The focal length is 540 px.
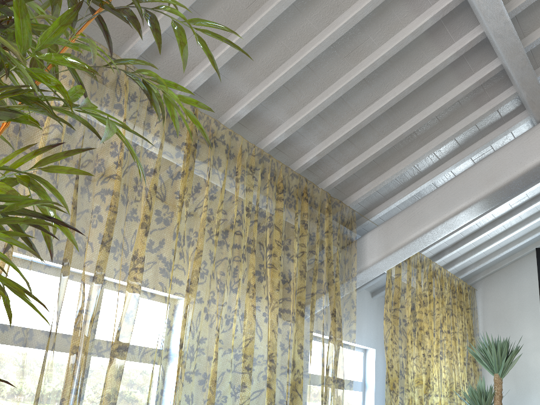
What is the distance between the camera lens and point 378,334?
680 centimetres

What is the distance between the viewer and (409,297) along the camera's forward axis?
14.5 m

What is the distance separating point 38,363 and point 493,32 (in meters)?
6.66

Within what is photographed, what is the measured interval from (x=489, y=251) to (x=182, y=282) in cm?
436

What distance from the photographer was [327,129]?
4.08 meters

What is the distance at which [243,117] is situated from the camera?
3644 mm

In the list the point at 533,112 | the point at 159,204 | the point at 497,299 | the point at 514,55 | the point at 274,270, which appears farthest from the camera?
the point at 274,270

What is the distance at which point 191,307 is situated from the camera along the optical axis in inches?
459

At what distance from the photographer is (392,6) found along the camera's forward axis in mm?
3345

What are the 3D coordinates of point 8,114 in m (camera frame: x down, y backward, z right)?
(-0.17, -1.02, -0.50)

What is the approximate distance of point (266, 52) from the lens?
3.35 m

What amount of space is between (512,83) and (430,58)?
938mm

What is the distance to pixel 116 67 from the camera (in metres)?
1.08

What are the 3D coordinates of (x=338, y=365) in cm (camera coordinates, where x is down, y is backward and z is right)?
(544, -1777, 228)

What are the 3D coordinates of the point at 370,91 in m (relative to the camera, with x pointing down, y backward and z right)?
(-0.80, -3.89, 0.73)

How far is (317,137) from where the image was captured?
162 inches

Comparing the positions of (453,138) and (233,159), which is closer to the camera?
(453,138)

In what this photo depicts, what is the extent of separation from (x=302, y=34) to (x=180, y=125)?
557cm

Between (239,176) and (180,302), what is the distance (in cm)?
549

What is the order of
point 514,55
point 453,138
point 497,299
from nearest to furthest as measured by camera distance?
point 514,55
point 453,138
point 497,299

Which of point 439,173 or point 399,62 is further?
point 439,173

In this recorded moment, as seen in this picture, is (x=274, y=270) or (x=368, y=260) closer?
(x=368, y=260)

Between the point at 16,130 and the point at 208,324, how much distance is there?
3957mm
